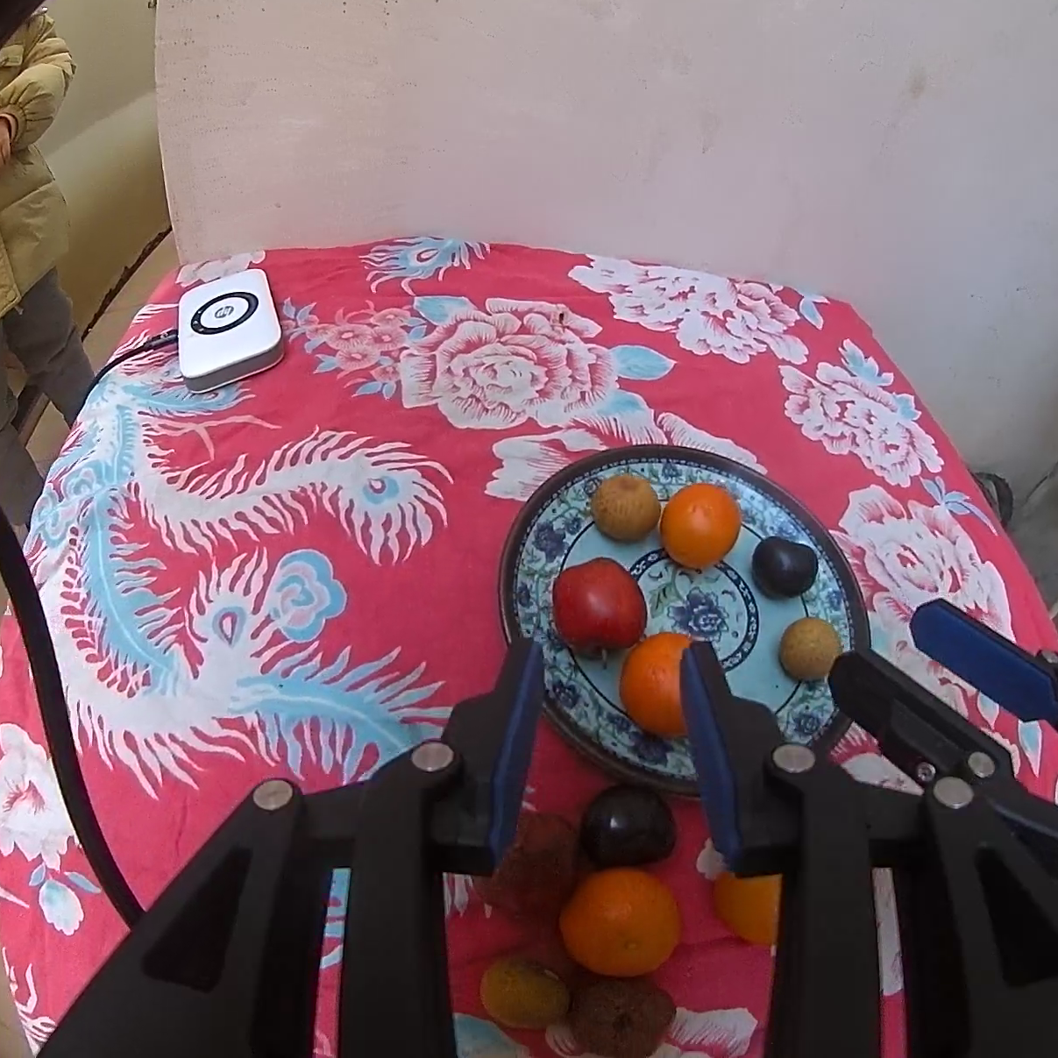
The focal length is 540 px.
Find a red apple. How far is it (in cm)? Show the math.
Location: (598, 605)
Edges: (552, 616), (642, 597)
Apparent size = √((642 − 552)² + (616 − 597)²) = 92 px
True size ≈ 2.9 cm
Depth = focal length × true size / apparent size = 540 × 2.9 / 92 = 17.0 cm
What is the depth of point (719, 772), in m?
0.08
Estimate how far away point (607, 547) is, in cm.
21.0
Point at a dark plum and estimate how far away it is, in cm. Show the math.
Location: (784, 568)
Edges: (784, 538), (784, 598)
Apparent size = 598 − 538 = 60 px
True size ≈ 2.4 cm
Depth = focal length × true size / apparent size = 540 × 2.4 / 60 = 21.6 cm
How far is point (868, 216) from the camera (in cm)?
35.6
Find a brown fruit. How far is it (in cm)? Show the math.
Location: (624, 507)
Edges: (591, 508), (662, 508)
Apparent size = 662 − 591 = 71 px
True size ≈ 2.7 cm
Depth = focal length × true size / apparent size = 540 × 2.7 / 71 = 20.5 cm
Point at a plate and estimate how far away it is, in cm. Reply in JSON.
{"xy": [535, 612], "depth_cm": 18.2}
